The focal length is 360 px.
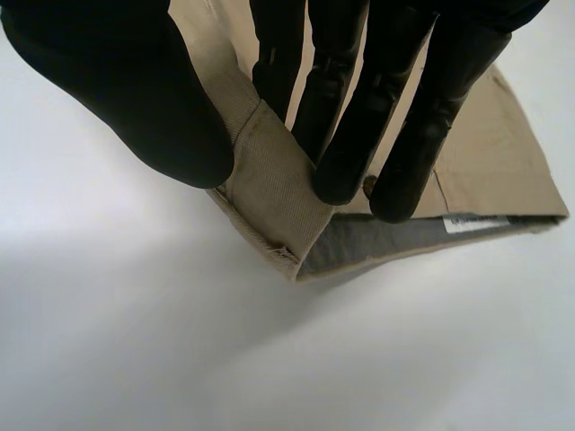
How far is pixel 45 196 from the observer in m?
0.203

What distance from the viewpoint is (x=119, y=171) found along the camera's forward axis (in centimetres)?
21.8

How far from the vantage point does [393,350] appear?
232 mm

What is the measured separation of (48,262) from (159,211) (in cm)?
6.4

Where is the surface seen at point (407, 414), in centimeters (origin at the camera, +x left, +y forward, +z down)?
(-7.7, 22.0, 12.7)

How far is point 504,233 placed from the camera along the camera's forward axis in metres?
0.301

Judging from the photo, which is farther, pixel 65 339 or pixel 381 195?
pixel 65 339

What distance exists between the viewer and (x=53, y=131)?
0.216m

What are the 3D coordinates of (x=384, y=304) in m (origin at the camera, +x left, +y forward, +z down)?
(-0.069, 0.242, 0.063)

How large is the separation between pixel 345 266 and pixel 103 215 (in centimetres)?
15.6

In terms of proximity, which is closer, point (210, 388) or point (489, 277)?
point (210, 388)

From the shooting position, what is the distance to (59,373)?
177 millimetres

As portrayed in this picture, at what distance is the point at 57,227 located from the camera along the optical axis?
0.653 feet

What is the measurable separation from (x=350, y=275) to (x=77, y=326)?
166mm

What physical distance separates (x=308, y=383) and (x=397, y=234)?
12.4 centimetres

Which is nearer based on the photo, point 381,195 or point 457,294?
point 381,195

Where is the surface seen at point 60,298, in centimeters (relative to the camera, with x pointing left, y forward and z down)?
(12.0, 18.8, 4.6)

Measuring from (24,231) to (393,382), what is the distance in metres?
0.238

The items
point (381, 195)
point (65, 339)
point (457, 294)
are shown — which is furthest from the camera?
point (457, 294)

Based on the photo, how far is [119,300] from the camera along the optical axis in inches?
7.66

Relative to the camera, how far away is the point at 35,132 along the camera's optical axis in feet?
0.700

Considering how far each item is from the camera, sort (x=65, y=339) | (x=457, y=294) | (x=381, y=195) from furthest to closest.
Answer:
(x=457, y=294) → (x=65, y=339) → (x=381, y=195)

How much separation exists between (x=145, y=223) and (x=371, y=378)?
0.169m
